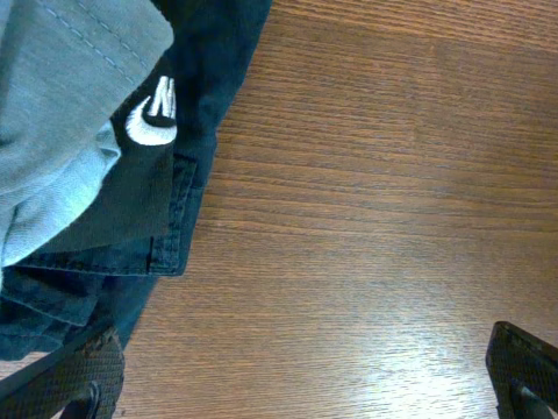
Looking at the white logo, you'd find the gripper off to the right in this shot.
toward the white logo, the camera-relative depth direction for the light blue-grey garment at x=44, y=62: farther
To come in line with the gripper, the light blue-grey garment at x=44, y=62 has to travel across the image to the right.
